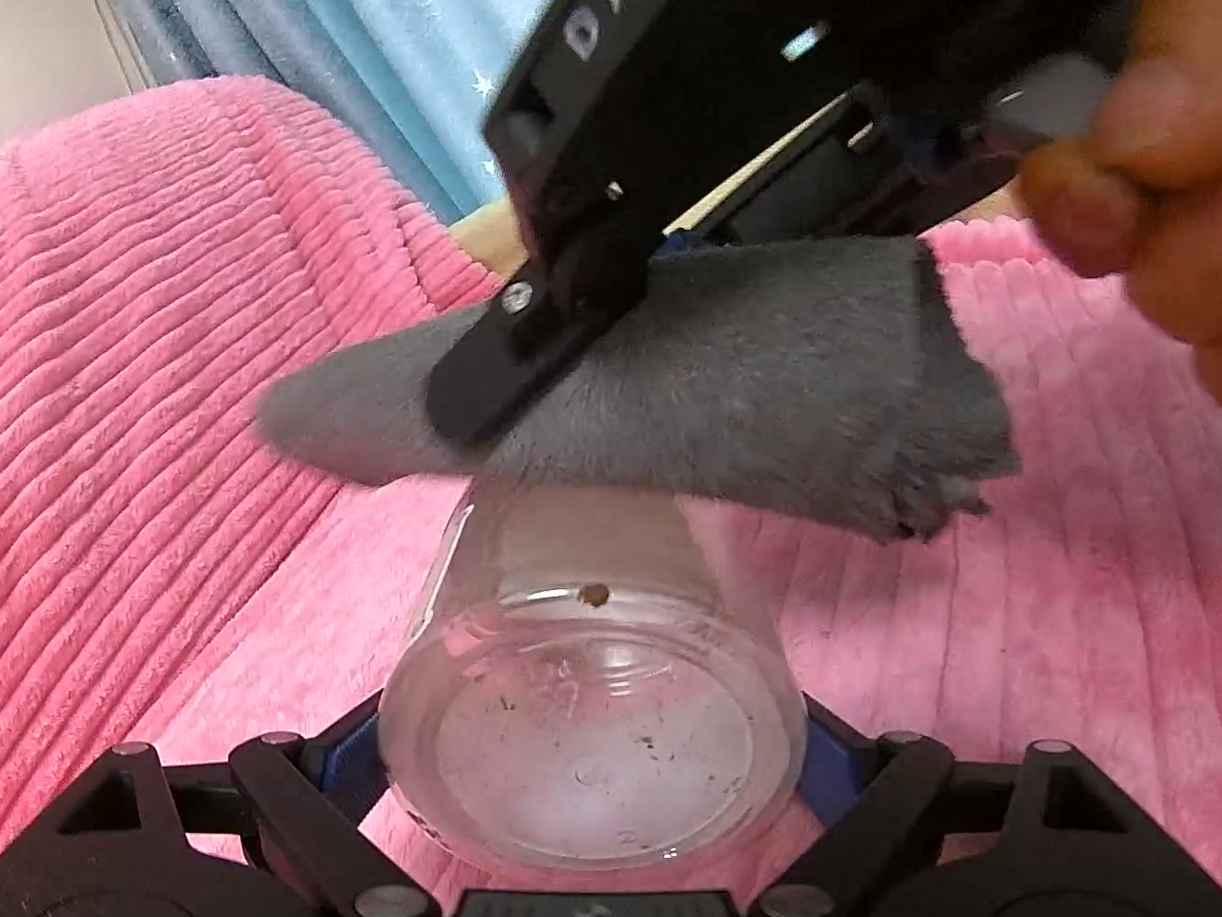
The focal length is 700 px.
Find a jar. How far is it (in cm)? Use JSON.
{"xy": [593, 698], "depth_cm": 11.9}
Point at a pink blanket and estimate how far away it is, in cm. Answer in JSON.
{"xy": [85, 557], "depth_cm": 32.8}
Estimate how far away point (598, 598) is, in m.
0.113
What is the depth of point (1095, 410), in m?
0.211
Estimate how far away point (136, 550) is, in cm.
36.4
